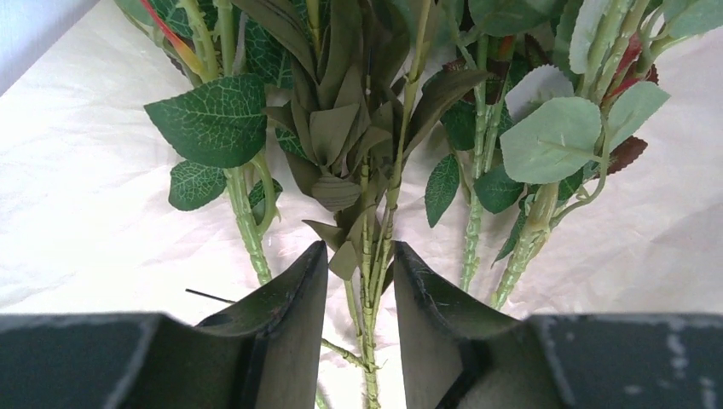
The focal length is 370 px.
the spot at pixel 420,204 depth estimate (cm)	17.7
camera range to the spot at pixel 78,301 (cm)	15.0
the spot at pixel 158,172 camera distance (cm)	13.7
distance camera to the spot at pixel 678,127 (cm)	19.7
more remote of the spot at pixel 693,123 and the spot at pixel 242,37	spot at pixel 693,123
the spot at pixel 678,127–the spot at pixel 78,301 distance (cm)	30.4
